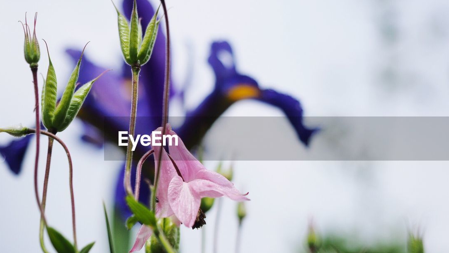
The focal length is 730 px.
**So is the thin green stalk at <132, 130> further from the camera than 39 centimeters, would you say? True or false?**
False

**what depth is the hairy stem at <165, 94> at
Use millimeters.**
About 210 millimeters

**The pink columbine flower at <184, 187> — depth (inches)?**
About 9.2 inches

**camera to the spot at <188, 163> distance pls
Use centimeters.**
About 24.8 centimeters

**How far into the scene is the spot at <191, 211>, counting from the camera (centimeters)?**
About 22.3 centimeters

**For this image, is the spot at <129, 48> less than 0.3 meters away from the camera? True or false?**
True

